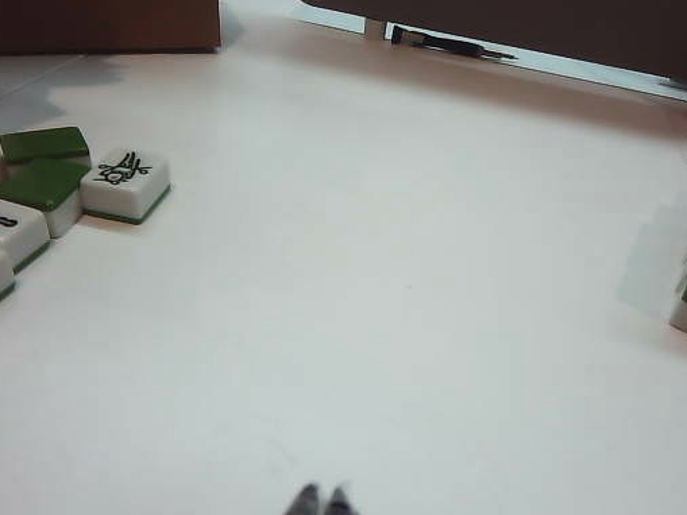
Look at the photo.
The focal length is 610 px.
The estimated distance from the pen at (450, 45) to the surface at (146, 162) is 41 centimeters.
The depth at the pen at (450, 45) is 66 centimeters.
The nearer to the camera, of the surface at (394, 481) and the surface at (204, 93), is the surface at (394, 481).
Measured from the camera, the surface at (292, 254) is 35 centimeters away.
Behind the surface at (158, 179), at a greater camera distance, sits the surface at (493, 4), by 24 centimeters.
The surface at (394, 481) lies at a distance from the surface at (226, 153) of about 27 centimeters.
